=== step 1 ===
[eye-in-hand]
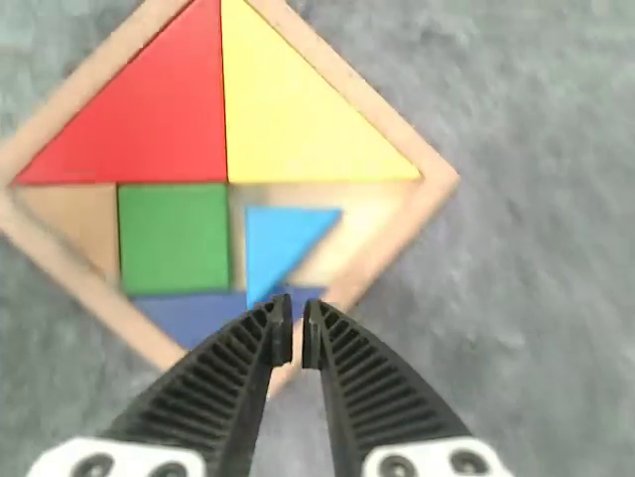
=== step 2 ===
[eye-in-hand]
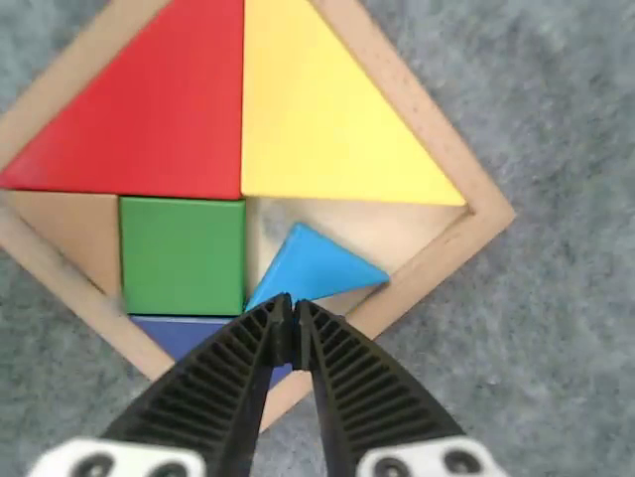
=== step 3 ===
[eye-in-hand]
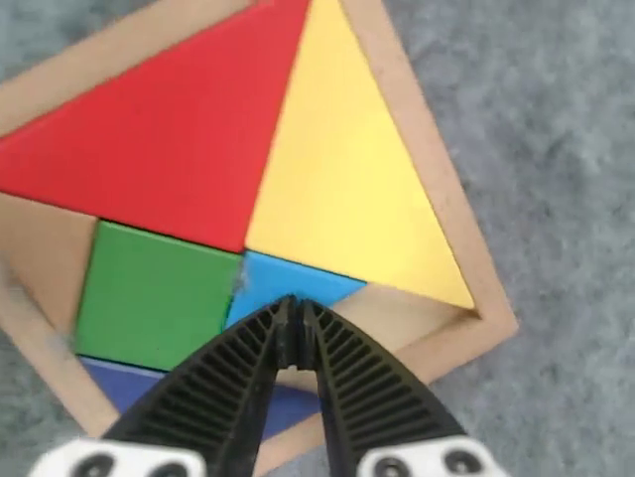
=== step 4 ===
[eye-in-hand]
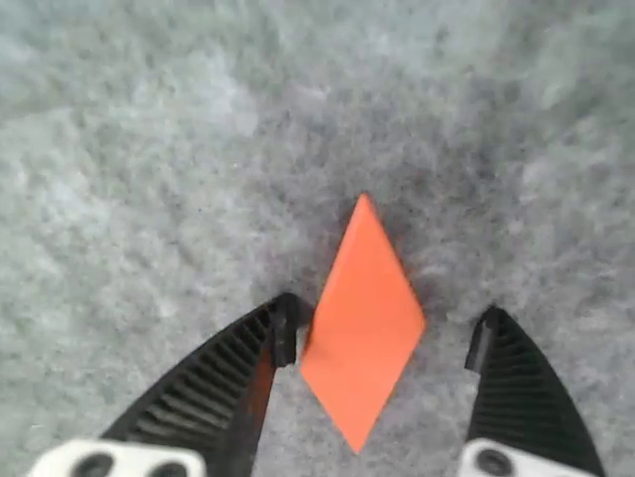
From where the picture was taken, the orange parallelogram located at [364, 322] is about 11 cm away.
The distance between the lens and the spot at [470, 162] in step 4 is 10 cm.
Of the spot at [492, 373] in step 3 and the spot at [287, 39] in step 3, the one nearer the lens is the spot at [287, 39] in step 3.
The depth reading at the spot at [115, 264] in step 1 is 15 cm.
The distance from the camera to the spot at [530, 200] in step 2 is 15 cm.
